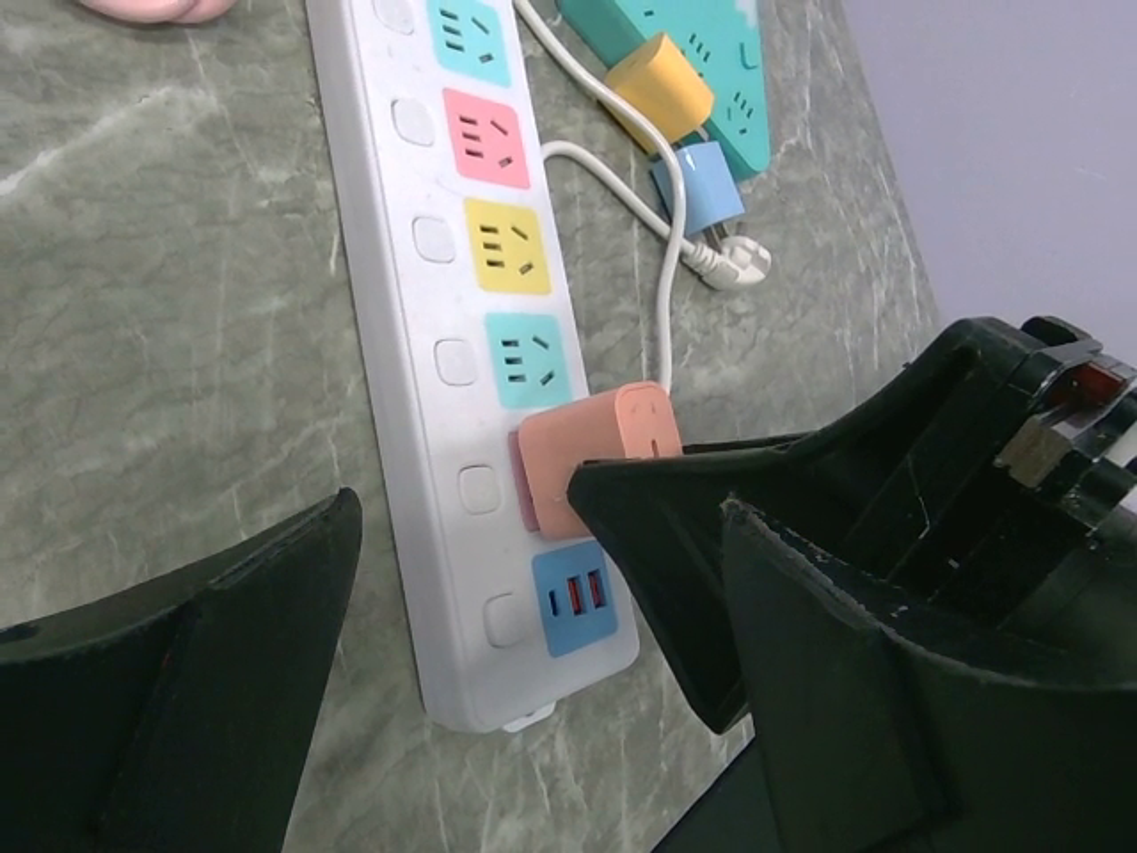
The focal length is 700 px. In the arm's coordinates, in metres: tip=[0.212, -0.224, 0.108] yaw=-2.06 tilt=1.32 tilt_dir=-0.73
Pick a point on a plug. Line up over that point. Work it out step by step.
Plug: at (626, 422)
Going straight down, the gripper lands at: (335, 561)
Offset right in the image ≈ 0.042 m
Offset up in the image ≈ 0.036 m
Image right, in the arm's axes = (cos(yaw), sin(yaw)) = (cos(-2.06), sin(-2.06)) = (-0.470, -0.883)
Image up, in the arm's axes = (-sin(yaw), cos(yaw)) = (0.883, -0.470)
Move = offset right × image right + offset up × image up = 0.042 × (-0.470, -0.883) + 0.036 × (0.883, -0.470) = (0.012, -0.054) m
Goal = tip + move = (0.212, -0.224) + (0.012, -0.054) = (0.224, -0.278) m
Length of the move = √(0.012² + (-0.054)²) = 0.055 m
Lined up already (within 0.02 m)? 0.055 ≥ 0.02, so no
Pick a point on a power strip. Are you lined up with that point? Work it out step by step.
Power strip: at (523, 621)
Going straight down, the gripper lands at: (335, 561)
Offset right in the image ≈ 0.051 m
Offset up in the image ≈ -0.016 m
Image right, in the arm's axes = (cos(yaw), sin(yaw)) = (cos(-2.06), sin(-2.06)) = (-0.470, -0.883)
Image up, in the arm's axes = (-sin(yaw), cos(yaw)) = (0.883, -0.470)
Move = offset right × image right + offset up × image up = 0.051 × (-0.470, -0.883) + (-0.016) × (0.883, -0.470) = (-0.038, -0.038) m
Goal = tip + move = (0.212, -0.224) + (-0.038, -0.038) = (0.174, -0.262) m
Length of the move = √((-0.038)² + (-0.038)²) = 0.054 m
Lined up (within 0.02 m)? 0.054 ≥ 0.02, so no
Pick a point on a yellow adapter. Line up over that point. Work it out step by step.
Yellow adapter: at (652, 79)
Going straight down, the gripper lands at: (335, 561)
Offset right in the image ≈ 0.109 m
Offset up in the image ≈ 0.243 m
Image right, in the arm's axes = (cos(yaw), sin(yaw)) = (cos(-2.06), sin(-2.06)) = (-0.470, -0.883)
Image up, in the arm's axes = (-sin(yaw), cos(yaw)) = (0.883, -0.470)
Move = offset right × image right + offset up × image up = 0.109 × (-0.470, -0.883) + 0.243 × (0.883, -0.470) = (0.163, -0.210) m
Goal = tip + move = (0.212, -0.224) + (0.163, -0.210) = (0.375, -0.434) m
Length of the move = √(0.163² + (-0.210)²) = 0.266 m
Lined up already (within 0.02 m)? 0.266 ≥ 0.02, so no
